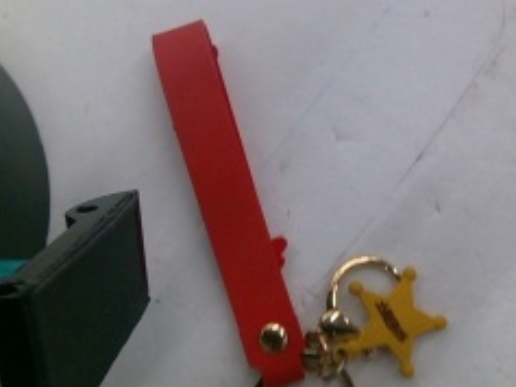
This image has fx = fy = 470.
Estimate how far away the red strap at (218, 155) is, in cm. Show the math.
Actual span ≈ 10.5 cm
Opposite edges: (179, 29), (289, 380)
Apparent span = √((289 - 179)² + (380 - 29)²) = 368 px
Depth = focal length · actual span / apparent span = 470 · 10.5 / 368 = 13.4 cm
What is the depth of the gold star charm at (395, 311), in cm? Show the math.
Actual span ≈ 2.3 cm
Opposite edges: (384, 346), (410, 268)
Apparent span = √((410 - 384)² + (346 - 268)²) = 82 px
Depth = focal length · actual span / apparent span = 470 · 2.3 / 82 = 13.2 cm
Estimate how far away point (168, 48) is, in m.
0.137
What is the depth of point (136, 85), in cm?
15.0
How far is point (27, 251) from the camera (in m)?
0.131
